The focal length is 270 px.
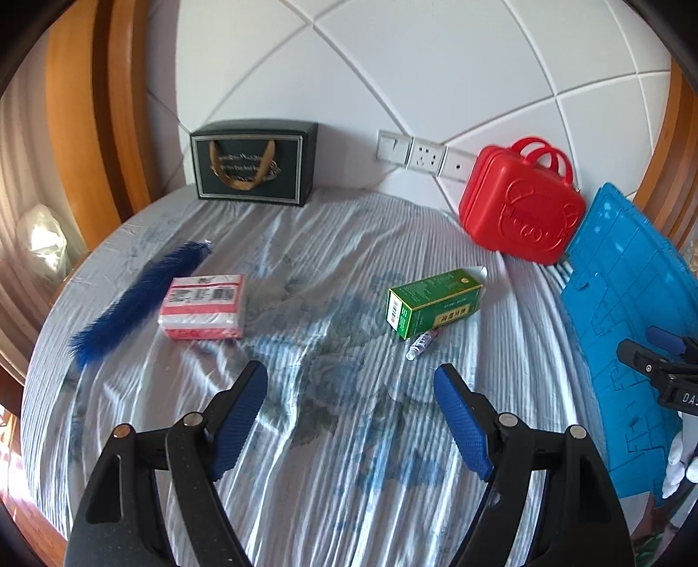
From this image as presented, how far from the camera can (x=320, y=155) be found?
55.9 cm

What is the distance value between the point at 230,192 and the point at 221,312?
1.131 feet

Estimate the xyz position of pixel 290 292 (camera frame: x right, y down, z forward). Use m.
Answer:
(-0.085, 0.000, 0.392)

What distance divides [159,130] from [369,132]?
55.1 cm

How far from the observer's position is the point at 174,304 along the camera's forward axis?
0.948 ft

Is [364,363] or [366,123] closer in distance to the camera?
[364,363]

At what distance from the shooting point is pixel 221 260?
415 mm

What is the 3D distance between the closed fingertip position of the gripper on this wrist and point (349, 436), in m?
0.183

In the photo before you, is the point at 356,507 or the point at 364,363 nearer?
the point at 356,507

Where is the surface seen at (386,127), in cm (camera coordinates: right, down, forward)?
(8.4, -35.9, 50.1)

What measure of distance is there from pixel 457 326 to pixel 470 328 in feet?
0.077

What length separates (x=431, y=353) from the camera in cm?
35.1

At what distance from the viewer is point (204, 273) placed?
386 millimetres

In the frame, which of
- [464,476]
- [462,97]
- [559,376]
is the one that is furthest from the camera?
[462,97]

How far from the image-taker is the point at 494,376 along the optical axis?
335 millimetres

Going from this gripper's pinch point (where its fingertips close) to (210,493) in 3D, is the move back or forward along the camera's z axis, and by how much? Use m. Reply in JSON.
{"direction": "back", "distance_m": 0.086}

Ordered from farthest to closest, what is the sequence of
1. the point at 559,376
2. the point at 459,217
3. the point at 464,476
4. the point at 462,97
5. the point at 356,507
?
the point at 459,217
the point at 462,97
the point at 559,376
the point at 464,476
the point at 356,507

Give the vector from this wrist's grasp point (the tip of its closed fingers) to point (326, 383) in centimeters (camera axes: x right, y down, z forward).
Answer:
(-2.5, 7.3, 17.6)

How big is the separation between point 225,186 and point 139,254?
0.231 meters

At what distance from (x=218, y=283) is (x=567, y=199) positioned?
66.0 cm

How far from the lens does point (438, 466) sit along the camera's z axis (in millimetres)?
248

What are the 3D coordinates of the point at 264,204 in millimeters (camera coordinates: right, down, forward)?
(-181, -192, 541)

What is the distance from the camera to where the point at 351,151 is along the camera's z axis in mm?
548

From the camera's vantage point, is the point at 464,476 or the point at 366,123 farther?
the point at 366,123

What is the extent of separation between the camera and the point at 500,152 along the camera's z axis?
412 millimetres

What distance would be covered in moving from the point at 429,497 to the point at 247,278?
39.1 cm

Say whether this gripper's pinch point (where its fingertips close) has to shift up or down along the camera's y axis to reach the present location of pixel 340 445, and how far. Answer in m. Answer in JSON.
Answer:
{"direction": "down", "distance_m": 0.130}
